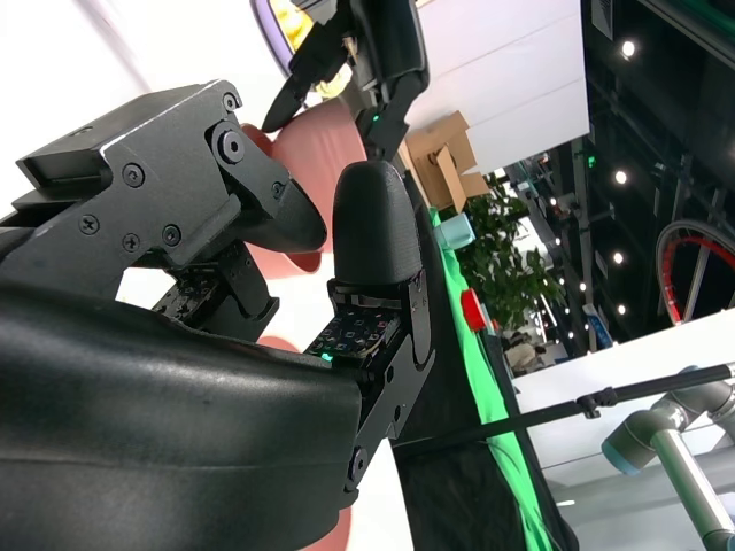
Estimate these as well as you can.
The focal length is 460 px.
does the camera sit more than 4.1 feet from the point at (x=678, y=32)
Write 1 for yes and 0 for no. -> 1
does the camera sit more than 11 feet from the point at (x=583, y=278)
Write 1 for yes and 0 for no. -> 1
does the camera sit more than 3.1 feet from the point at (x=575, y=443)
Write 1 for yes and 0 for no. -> 1
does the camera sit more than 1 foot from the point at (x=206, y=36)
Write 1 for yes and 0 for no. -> 1
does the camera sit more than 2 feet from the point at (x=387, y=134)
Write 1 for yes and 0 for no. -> 0
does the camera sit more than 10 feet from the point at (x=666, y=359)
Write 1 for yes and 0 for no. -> 0
